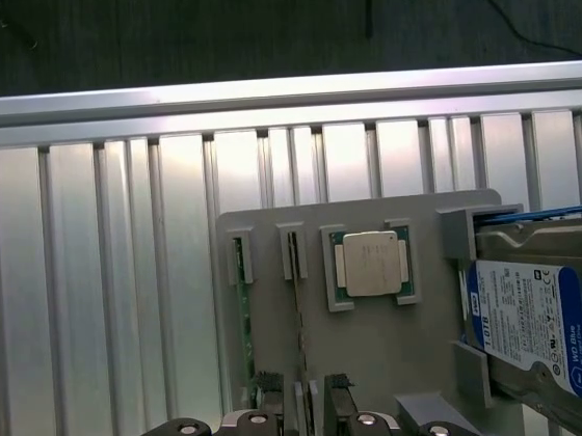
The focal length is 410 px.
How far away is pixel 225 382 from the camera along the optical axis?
11.34 inches

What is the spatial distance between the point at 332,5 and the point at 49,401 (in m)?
1.222

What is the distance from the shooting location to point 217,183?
0.300m

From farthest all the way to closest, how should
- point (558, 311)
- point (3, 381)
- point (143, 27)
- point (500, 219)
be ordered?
point (143, 27) → point (3, 381) → point (500, 219) → point (558, 311)

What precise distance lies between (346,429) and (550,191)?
28.4 centimetres

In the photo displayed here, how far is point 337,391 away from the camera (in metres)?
0.129

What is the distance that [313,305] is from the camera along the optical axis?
0.938 ft

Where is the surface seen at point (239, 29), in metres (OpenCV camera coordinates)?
(-0.147, -0.536, 1.177)

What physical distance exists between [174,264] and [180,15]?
1.092m

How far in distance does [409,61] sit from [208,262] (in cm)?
111.2

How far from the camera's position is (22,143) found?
11.51 inches

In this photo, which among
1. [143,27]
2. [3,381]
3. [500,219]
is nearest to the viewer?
[500,219]

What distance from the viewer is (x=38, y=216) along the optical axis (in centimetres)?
29.0

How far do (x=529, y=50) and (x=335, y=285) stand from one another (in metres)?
1.298

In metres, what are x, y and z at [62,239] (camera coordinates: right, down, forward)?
(-0.164, 0.015, 0.290)

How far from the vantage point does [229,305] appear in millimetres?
290

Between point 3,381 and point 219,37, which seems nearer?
point 3,381

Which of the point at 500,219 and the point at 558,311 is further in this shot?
the point at 500,219

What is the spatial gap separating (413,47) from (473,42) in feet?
0.605

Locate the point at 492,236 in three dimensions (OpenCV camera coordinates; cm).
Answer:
(11.9, 1.1, 24.3)

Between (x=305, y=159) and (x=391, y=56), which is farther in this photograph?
(x=391, y=56)

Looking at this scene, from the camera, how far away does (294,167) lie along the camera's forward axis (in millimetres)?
303

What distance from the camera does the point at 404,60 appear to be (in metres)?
1.207
